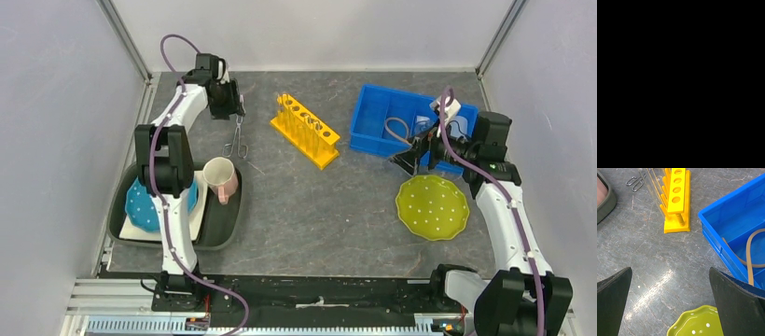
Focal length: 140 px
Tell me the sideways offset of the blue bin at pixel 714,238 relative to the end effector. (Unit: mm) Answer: 90 right
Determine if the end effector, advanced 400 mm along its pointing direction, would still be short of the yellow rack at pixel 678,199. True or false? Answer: false
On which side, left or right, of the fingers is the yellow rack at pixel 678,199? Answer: right
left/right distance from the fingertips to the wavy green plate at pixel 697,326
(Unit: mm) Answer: 57 right
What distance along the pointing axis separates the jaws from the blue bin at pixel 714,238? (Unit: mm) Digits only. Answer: 122
